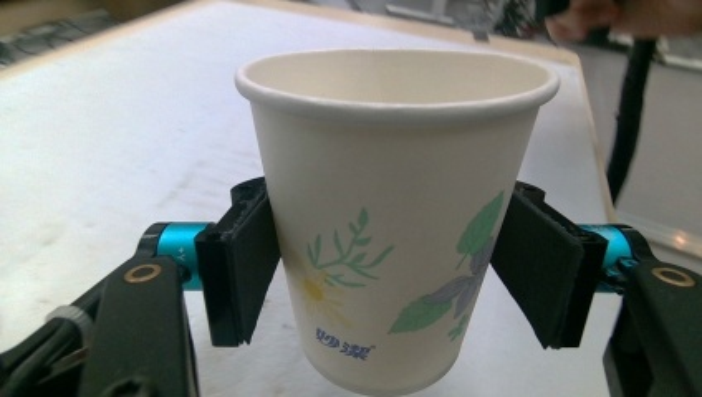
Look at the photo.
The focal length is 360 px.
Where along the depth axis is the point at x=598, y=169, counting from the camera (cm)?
27.5
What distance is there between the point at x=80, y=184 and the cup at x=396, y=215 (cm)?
24.6
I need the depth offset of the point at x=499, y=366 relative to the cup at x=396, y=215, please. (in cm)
9.4
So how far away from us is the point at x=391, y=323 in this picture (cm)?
8.0
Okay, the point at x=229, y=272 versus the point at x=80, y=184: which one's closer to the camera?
point at x=229, y=272
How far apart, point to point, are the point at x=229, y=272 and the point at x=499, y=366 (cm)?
13.9
